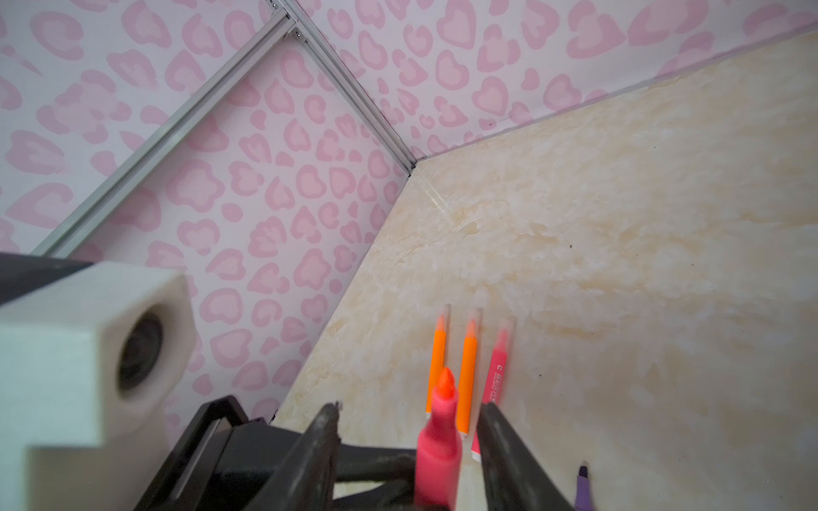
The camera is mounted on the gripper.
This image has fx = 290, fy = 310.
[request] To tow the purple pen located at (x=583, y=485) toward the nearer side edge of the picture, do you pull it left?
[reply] No
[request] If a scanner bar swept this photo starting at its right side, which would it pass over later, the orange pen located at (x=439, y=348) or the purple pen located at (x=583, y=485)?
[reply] The orange pen
